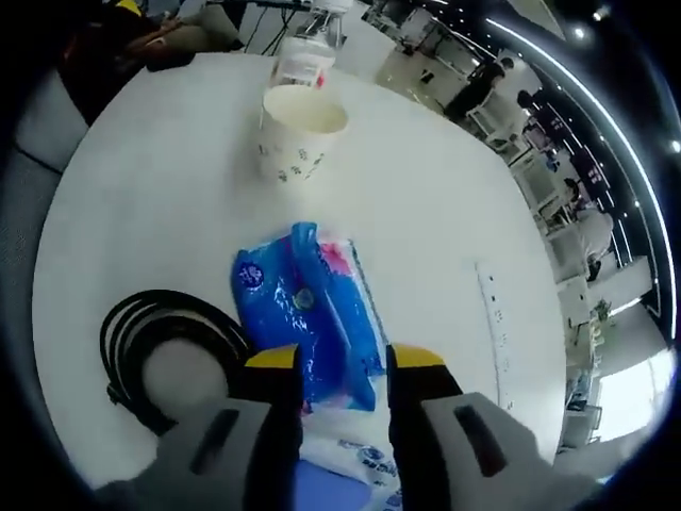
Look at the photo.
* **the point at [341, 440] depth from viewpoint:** 14 cm
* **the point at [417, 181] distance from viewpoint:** 37 cm
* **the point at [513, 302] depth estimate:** 32 cm
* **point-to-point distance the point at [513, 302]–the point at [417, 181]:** 29 cm
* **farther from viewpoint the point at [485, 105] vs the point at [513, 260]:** The point at [485, 105]
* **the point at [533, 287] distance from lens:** 36 cm
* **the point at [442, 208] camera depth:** 36 cm
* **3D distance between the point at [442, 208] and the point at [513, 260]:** 23 cm
